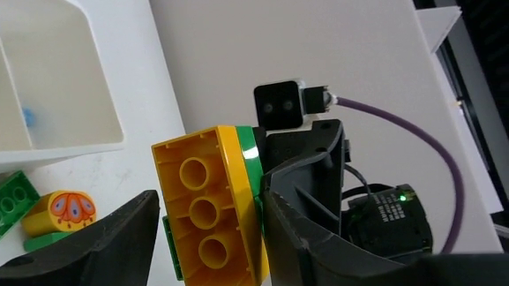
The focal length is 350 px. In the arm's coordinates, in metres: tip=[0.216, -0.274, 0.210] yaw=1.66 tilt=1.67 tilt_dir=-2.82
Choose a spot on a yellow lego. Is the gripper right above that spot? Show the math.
Yellow lego: at (200, 164)
Spot straight below the gripper: (214, 197)
Error right in the image ≈ -0.017 m
Error up in the image ≈ 0.004 m
Image right, in the arm's axes = (cos(yaw), sin(yaw)) = (cos(1.66), sin(1.66)) = (-0.089, 0.996)
Image up, in the arm's axes = (-sin(yaw), cos(yaw)) = (-0.996, -0.089)
Move = error right × image right + error up × image up = -0.017 × (-0.089, 0.996) + 0.004 × (-0.996, -0.089) = (-0.002, -0.017) m
Goal = tip + move = (0.216, -0.274) + (-0.002, -0.017) = (0.214, -0.291) m
Distance to move = √((-0.002)² + (-0.017)²) = 0.017 m
Lined up (within 0.02 m)? 0.017 < 0.02, so yes
